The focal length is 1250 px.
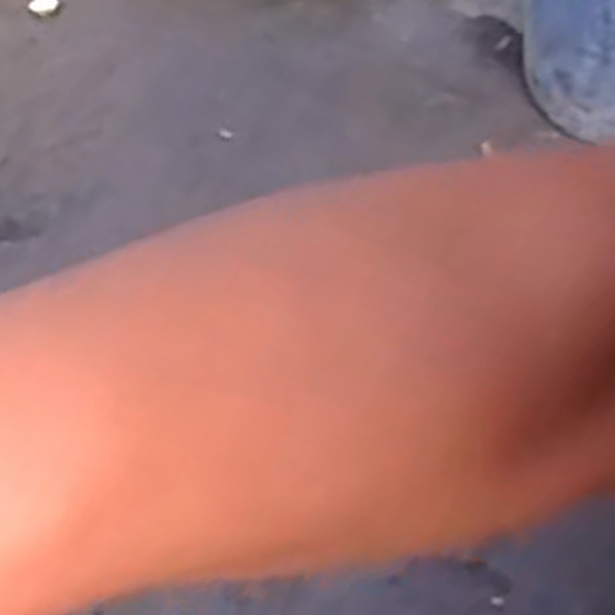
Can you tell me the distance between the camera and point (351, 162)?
131.9 centimetres

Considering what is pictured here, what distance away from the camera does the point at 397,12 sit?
1420mm

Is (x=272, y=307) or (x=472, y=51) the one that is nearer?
(x=272, y=307)

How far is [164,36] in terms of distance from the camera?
144.0cm

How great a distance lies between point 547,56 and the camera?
1238 mm

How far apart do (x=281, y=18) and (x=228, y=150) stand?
23.0cm

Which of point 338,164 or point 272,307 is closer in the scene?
point 272,307

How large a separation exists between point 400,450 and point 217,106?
1.12 metres

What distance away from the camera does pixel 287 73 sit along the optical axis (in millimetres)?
1341

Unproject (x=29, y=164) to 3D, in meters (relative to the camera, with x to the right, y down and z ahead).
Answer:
(-0.298, -0.154, 1.333)

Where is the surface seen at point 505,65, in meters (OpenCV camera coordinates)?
(0.224, -0.273, 1.381)

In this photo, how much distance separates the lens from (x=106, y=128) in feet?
4.36

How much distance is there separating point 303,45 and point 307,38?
0.01 meters

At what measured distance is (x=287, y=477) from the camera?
0.776ft

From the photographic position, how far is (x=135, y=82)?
1373mm

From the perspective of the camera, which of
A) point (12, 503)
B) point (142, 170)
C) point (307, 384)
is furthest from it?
point (142, 170)

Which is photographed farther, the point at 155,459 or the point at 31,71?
the point at 31,71

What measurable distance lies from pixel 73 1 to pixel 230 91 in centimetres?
28.2

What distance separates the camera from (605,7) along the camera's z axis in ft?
3.71

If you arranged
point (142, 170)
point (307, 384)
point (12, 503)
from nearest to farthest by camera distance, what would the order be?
point (12, 503) < point (307, 384) < point (142, 170)

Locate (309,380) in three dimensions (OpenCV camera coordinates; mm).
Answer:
(0, 13, 234)

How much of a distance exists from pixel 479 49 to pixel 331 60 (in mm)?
175
